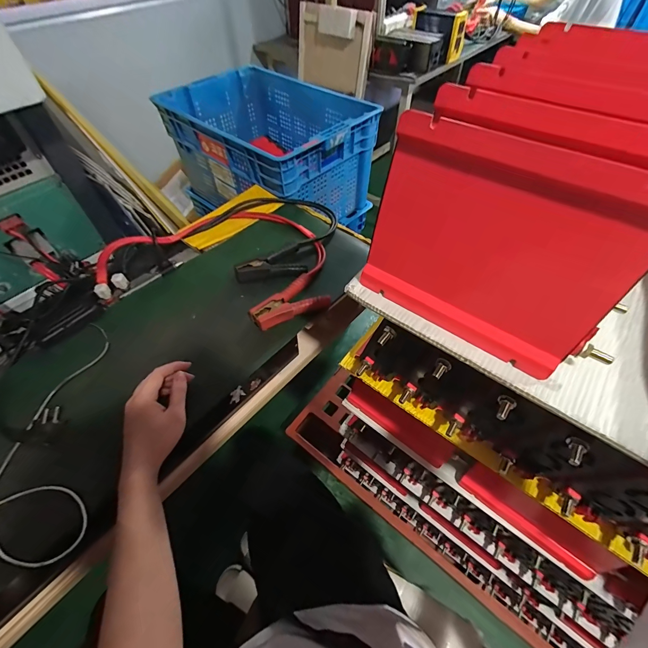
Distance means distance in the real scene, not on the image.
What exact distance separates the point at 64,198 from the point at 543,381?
0.88 metres

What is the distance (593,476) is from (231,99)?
1.34 m

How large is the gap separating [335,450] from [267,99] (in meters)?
1.27

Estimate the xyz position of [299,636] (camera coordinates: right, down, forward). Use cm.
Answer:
(-3.4, 43.1, 44.3)

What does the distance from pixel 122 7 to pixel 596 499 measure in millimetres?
2112

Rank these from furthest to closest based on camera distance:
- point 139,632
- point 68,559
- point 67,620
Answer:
point 67,620
point 68,559
point 139,632

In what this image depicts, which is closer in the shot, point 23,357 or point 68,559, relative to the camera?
point 68,559

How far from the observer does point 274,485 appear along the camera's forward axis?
1.03 m

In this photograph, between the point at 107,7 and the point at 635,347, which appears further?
the point at 107,7

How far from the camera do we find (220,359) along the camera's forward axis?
492 millimetres

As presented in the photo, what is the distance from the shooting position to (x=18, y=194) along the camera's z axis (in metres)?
0.60

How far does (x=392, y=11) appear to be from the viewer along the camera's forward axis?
1637 millimetres

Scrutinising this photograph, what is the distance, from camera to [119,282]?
1.896 feet

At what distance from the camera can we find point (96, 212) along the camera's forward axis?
0.74 meters

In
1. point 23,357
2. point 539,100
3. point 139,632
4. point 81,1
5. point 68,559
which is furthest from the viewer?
point 81,1

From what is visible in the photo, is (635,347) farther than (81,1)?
No

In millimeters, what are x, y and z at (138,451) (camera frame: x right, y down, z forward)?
(-223, 153, 386)

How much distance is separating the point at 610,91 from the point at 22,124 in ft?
2.60

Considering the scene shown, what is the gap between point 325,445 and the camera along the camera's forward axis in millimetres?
1183

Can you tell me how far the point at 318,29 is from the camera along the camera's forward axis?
1372 mm

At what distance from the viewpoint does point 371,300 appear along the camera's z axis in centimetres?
35.1

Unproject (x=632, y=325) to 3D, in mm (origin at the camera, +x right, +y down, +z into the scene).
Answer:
(308, 1, 322)

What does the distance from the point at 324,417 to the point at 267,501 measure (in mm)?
331
